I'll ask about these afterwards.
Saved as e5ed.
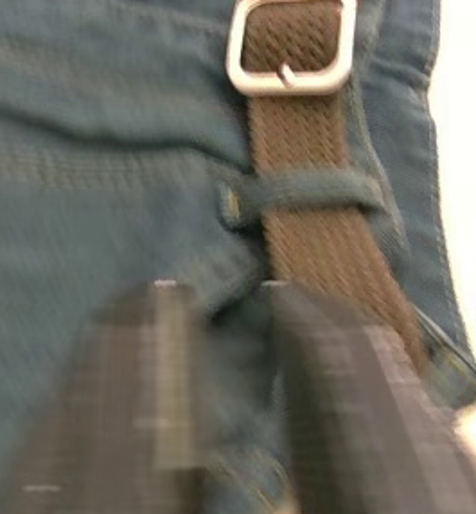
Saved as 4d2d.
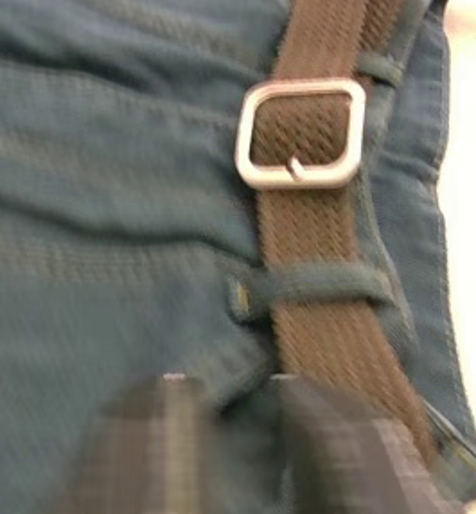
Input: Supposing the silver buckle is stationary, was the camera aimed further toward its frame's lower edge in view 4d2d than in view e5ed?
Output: no
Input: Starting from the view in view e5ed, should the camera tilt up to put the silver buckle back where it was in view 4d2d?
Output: yes
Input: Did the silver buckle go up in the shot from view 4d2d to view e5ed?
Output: yes
